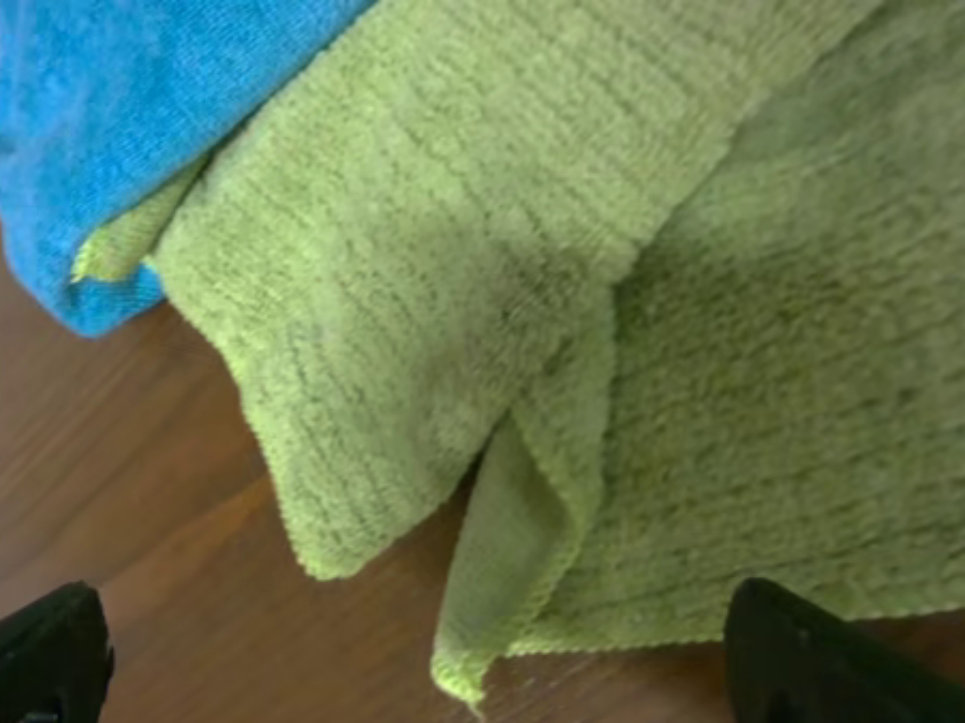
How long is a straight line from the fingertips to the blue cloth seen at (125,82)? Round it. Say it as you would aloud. Six inches.
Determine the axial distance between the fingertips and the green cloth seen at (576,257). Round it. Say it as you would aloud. Two inches.
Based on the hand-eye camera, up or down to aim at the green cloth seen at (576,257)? Up.
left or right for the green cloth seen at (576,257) Right.
